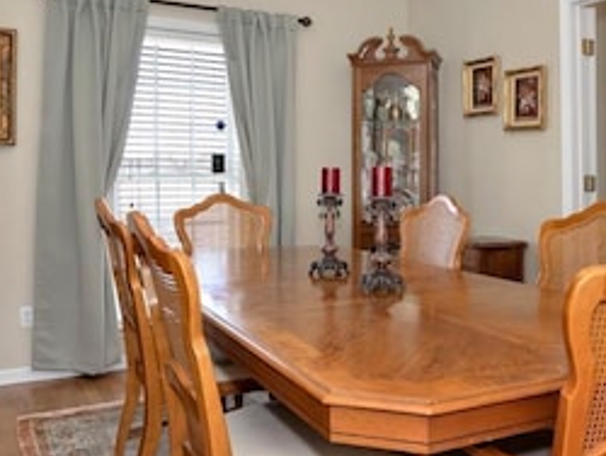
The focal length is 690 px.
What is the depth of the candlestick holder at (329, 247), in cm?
234.7
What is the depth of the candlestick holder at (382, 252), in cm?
210.6
